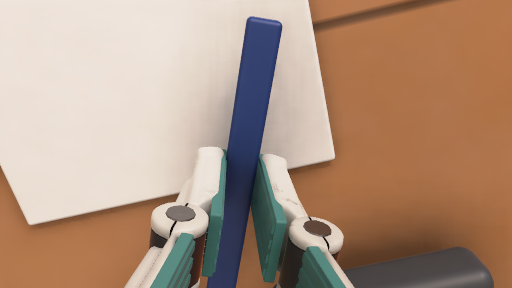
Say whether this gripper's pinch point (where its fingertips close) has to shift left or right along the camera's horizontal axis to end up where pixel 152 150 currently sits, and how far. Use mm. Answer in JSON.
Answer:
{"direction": "left", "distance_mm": 46}

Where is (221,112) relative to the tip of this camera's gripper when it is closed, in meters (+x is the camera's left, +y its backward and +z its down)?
(0.010, -0.034, -0.036)

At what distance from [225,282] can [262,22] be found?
0.119m

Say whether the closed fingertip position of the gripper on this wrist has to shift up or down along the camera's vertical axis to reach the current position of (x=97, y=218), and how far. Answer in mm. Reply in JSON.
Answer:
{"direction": "down", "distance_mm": 21}

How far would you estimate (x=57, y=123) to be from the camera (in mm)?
205

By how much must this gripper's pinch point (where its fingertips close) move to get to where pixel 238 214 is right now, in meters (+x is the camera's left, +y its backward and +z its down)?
(0.001, -0.012, 0.011)

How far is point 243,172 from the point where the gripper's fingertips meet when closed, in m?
0.010

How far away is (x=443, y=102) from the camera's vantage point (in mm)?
210

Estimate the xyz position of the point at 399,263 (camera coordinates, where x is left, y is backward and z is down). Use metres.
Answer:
(-0.074, -0.213, 0.062)

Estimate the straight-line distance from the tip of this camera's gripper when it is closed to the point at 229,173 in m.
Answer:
0.010

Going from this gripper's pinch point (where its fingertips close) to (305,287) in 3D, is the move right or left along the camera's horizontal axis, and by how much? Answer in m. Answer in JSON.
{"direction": "right", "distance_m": 0.021}

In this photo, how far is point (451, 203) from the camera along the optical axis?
230 millimetres

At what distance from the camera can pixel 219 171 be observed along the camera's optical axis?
0.158 meters

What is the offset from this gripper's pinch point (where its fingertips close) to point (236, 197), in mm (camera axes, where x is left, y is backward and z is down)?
(2, -9, 3)

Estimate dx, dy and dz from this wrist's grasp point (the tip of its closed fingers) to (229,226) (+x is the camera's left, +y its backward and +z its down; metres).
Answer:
(0.005, -0.014, 0.017)

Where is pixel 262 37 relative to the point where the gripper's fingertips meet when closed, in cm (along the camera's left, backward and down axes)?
(-0.9, 1.3, -6.1)

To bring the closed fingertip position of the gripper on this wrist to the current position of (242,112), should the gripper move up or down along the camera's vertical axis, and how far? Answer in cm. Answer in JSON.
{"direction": "up", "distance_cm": 3.3}

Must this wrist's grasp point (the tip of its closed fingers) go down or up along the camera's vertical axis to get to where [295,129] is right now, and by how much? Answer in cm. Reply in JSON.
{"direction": "up", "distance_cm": 2.8}
